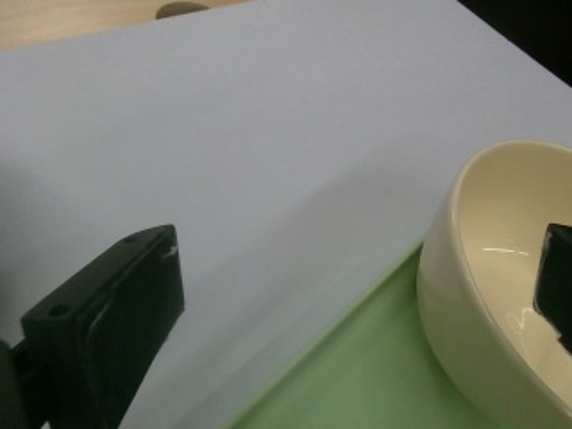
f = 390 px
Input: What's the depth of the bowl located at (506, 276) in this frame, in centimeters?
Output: 18.6 cm.
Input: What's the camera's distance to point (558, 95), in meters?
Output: 0.311 m.
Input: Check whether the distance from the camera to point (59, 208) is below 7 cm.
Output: No.
